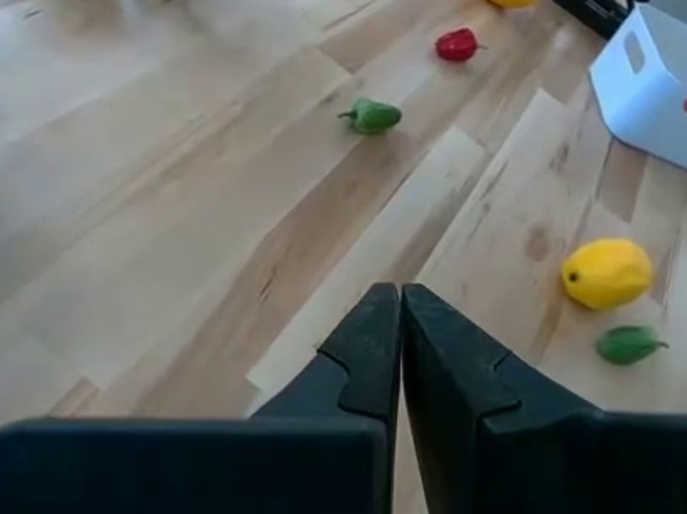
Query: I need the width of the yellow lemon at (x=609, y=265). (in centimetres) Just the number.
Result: 5.9
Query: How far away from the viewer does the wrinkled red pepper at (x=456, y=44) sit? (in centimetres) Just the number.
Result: 49.7
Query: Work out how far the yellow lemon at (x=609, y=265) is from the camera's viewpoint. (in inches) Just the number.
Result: 14.4
